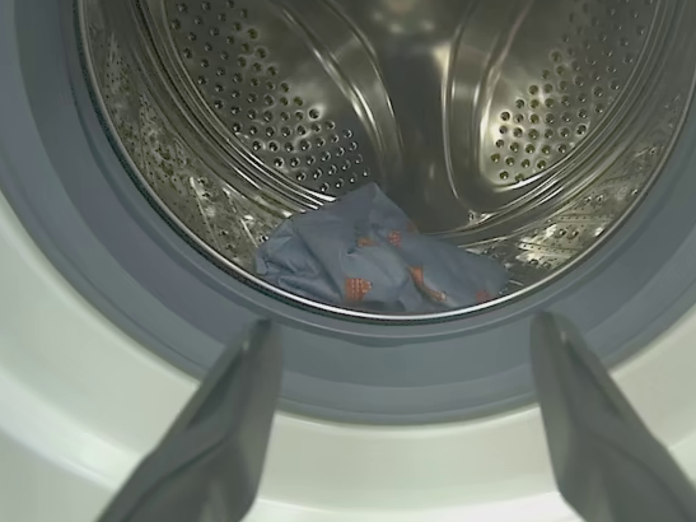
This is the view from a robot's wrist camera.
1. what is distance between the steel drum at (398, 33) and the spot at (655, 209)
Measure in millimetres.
327 millimeters
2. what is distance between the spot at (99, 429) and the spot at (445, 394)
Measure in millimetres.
178 millimeters
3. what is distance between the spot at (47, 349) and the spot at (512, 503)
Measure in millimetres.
252 millimeters
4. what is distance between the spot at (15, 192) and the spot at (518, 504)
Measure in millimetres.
291 millimeters
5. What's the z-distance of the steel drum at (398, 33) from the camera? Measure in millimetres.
537 millimeters
